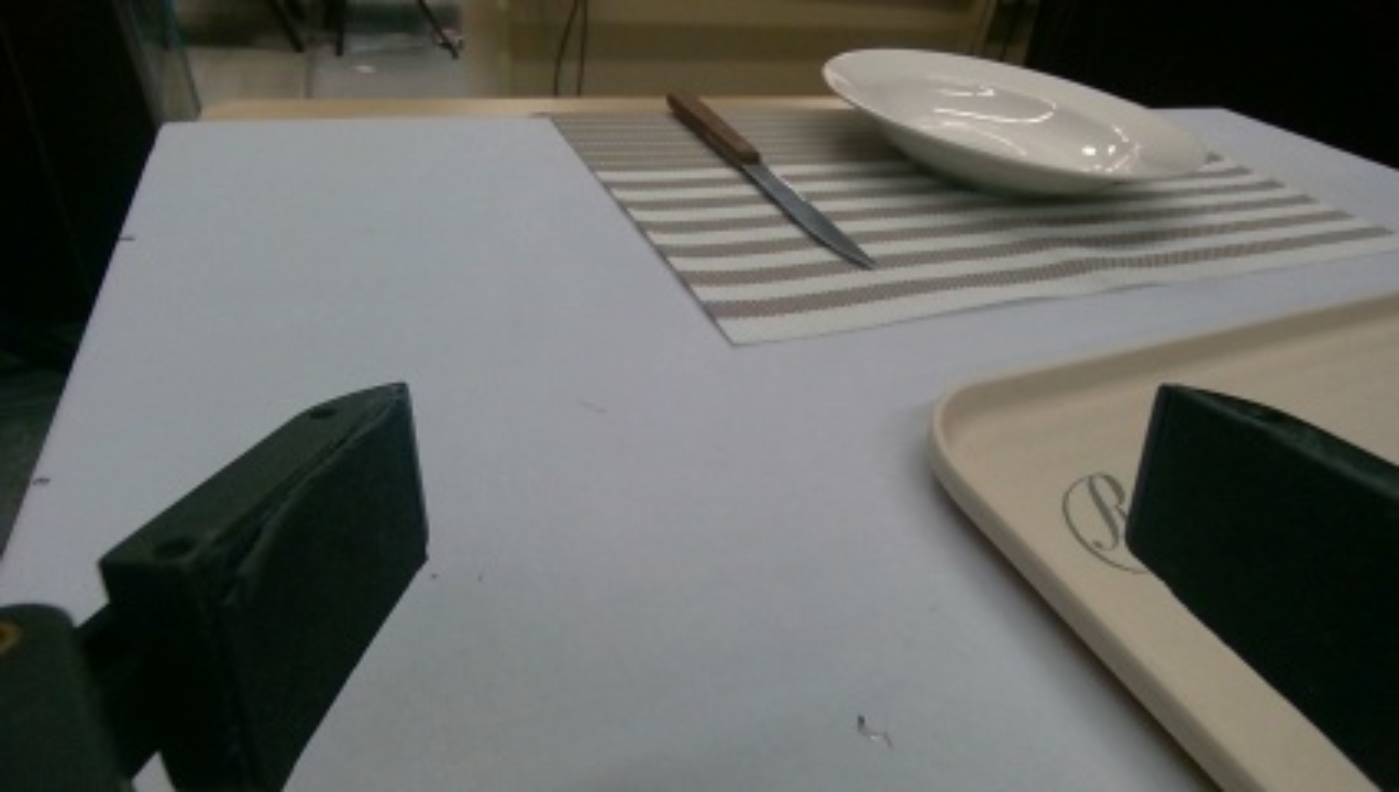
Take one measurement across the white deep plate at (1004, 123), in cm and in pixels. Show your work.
Physical size ≈ 18.8 cm
Opposite edges: (828, 84), (1186, 174)
Size in the image = sqrt((1186 - 828)^2 + (174 - 84)^2) = 369 px
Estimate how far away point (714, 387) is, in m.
0.22
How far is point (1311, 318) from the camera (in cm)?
29.2
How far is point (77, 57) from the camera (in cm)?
98.9
